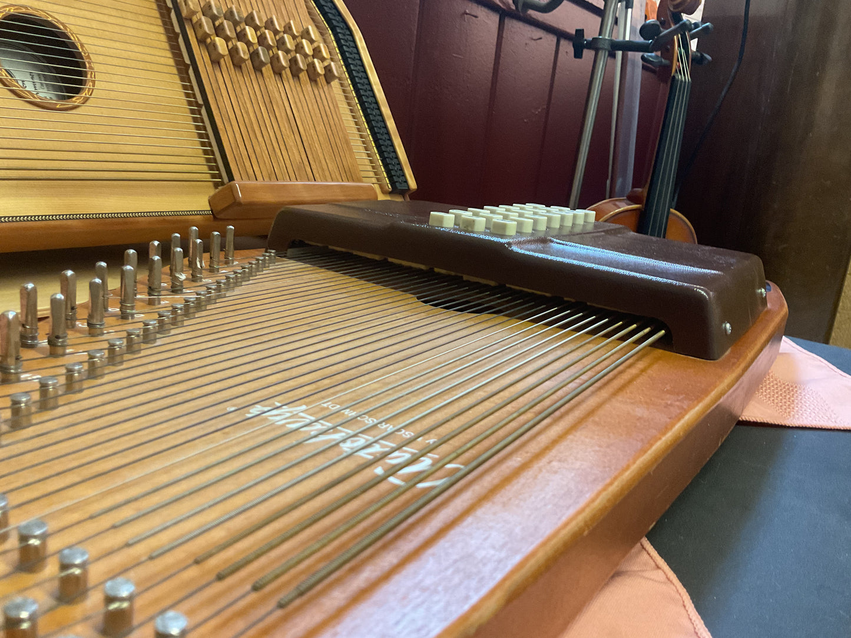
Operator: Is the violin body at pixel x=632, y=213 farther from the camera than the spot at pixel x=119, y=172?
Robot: yes
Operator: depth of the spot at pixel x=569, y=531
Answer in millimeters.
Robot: about 390 mm
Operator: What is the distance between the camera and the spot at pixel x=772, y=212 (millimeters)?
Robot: about 1319 mm
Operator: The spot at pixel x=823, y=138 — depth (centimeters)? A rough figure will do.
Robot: about 123 cm
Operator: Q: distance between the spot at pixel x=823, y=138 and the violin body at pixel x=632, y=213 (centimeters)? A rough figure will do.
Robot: about 27 cm
